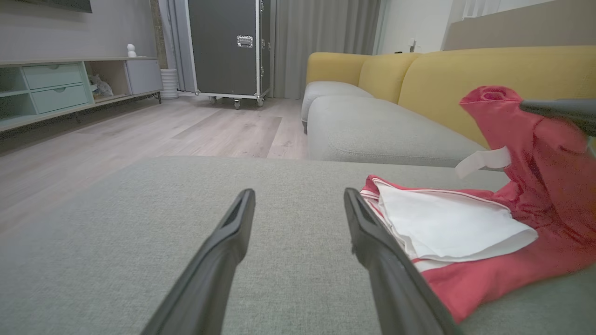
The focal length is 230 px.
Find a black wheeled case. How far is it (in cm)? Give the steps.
Position in the image: (228, 46)
Opposite edges: (193, 54), (262, 54)
Apparent size = 262 - 193 = 69 px
Real size ≈ 73.0 cm
Distance from the camera = focal length · real size / apparent size = 230 · 73.0 / 69 = 243.3 cm
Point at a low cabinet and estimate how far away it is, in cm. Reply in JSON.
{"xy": [61, 83], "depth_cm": 147.1}
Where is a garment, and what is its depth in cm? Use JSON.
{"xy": [456, 223], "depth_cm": 24.8}
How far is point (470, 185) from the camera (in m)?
0.380
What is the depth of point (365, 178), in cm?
38.5
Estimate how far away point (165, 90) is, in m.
2.796
